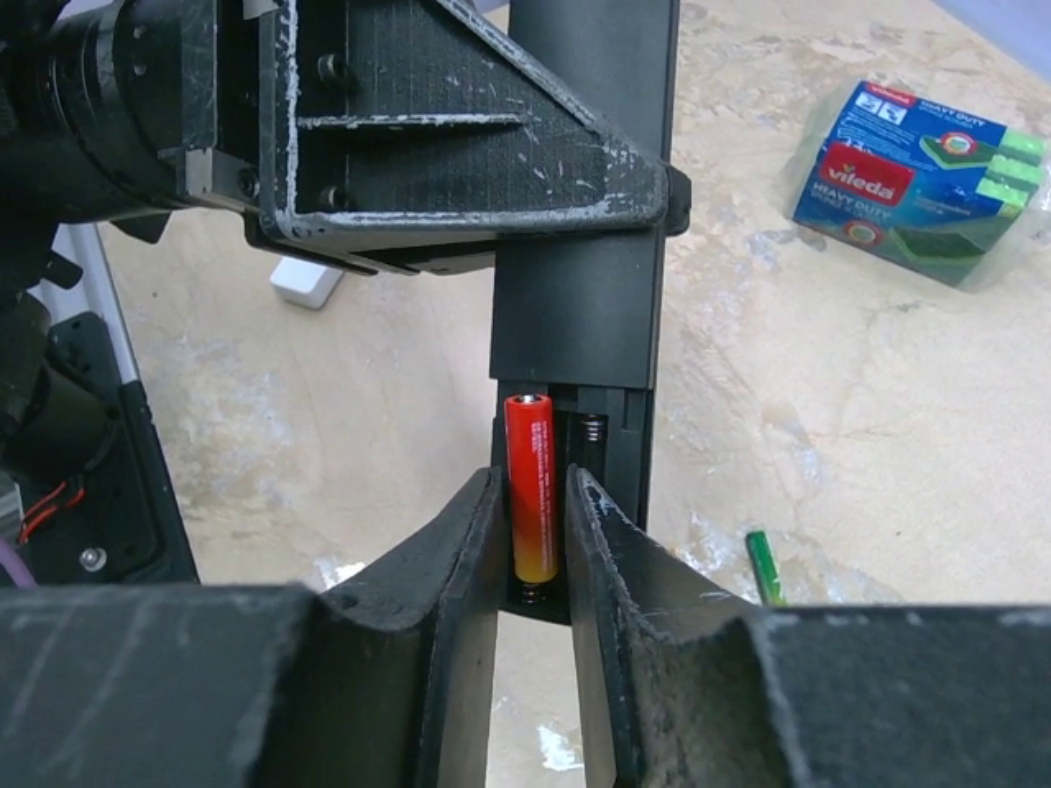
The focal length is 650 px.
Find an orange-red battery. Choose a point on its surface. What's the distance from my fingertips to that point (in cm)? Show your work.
Where the fingertips would meet: pixel (532, 481), depth: about 14.9 cm
Orange-red battery: pixel (527, 411), depth: about 13.4 cm
Ahead = object depth - fingertip depth = 13.4 - 14.9 = -1.5 cm
Right of the fingertips: about -0.1 cm
Down from the fingertips: about -1.6 cm
Distance = sqrt(ahead^2 + right^2 + down^2) = sqrt((-1.5)^2 + (-0.1)^2 + (-1.6)^2) = 2.2 cm
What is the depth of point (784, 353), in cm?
40.8
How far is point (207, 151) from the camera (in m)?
0.13
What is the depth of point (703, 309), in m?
0.43
